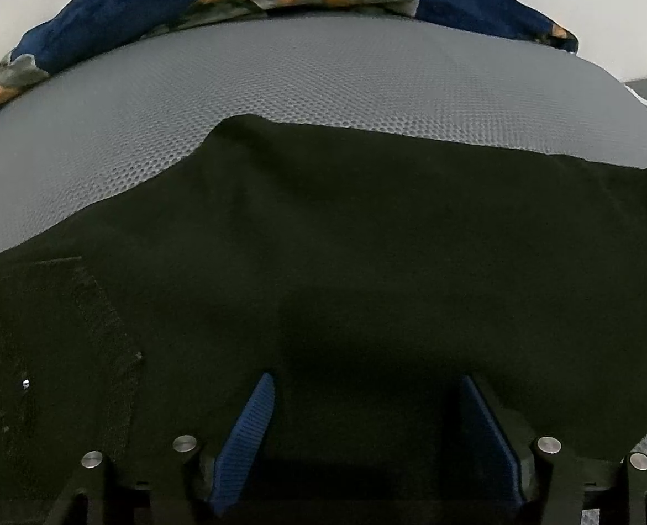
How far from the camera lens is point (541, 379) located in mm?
112

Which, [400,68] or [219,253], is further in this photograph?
[400,68]

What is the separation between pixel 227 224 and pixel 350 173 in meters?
0.064

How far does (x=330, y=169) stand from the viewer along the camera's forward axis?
166mm

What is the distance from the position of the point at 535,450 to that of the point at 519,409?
0.053 meters

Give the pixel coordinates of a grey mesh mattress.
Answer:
[308,78]

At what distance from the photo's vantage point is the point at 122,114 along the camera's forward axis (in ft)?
0.756

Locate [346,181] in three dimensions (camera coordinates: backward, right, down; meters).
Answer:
(-0.164, 0.011, -0.040)

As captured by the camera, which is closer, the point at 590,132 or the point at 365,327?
the point at 365,327

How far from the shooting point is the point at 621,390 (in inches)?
4.17

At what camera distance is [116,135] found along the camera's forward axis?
214 millimetres

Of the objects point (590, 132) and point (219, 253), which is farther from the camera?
point (590, 132)

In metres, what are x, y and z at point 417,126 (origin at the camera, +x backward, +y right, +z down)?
(-0.220, 0.063, -0.097)

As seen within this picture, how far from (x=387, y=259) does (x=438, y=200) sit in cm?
4.7

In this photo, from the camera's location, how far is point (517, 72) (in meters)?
0.312

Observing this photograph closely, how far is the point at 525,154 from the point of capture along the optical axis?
193 mm

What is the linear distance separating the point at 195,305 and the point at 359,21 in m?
0.395

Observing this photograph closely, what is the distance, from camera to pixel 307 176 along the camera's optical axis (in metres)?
0.163
